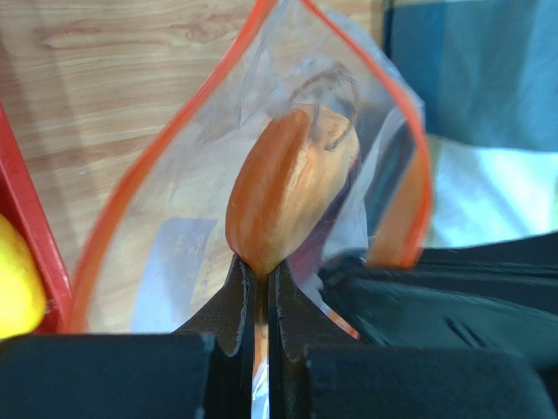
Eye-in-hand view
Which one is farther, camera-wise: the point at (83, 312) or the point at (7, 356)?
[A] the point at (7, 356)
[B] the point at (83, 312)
B

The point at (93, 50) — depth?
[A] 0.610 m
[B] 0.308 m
B

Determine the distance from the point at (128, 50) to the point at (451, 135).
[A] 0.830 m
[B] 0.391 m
B

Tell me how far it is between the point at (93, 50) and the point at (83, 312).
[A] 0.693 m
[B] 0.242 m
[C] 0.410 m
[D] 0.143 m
B

